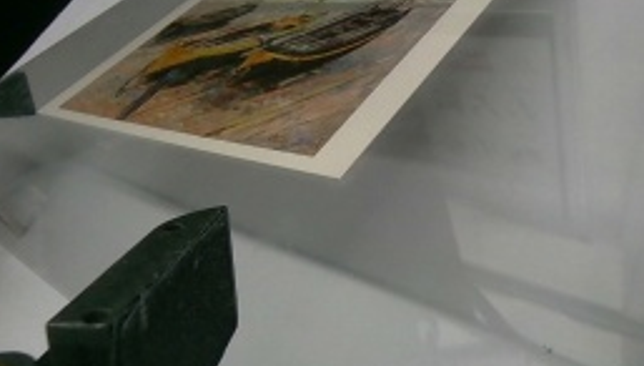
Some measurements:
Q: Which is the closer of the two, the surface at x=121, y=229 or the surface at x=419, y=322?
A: The surface at x=419, y=322.
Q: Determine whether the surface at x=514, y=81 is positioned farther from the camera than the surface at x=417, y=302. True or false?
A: True.
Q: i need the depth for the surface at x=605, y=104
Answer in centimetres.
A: 15.7 cm.
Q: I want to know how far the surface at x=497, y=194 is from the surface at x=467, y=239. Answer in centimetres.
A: 1.7 cm.
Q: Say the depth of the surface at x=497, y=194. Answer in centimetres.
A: 16.1 cm.
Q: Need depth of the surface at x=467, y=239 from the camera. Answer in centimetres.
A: 15.9 cm.
